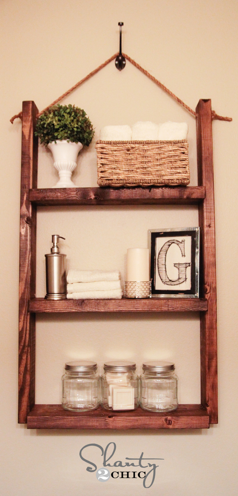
Is distance camera to the glass jar at column 80, row 386 smaller than 10 feet? Reply YES or NO.
Answer: YES
I want to know how far the stainless soap dispenser is from the camera. Round it.
Answer: I'd estimate 5 feet.
Estimate depth: the folded white towel at column 96, row 295. Round it.
Answer: 5 feet.
